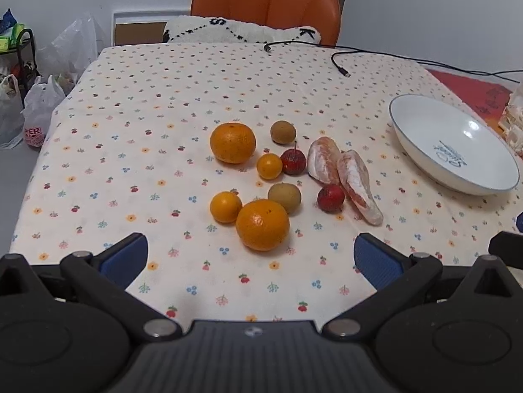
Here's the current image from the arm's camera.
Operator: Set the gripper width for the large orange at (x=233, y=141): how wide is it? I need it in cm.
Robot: Approximately 4.3 cm
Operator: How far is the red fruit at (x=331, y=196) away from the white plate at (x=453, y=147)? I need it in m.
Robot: Approximately 0.260 m
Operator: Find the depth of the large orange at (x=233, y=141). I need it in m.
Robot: Approximately 0.288 m
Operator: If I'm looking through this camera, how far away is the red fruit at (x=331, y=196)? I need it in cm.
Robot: Approximately 26.3 cm
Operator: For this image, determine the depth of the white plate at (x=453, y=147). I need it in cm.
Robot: Approximately 38.8 cm
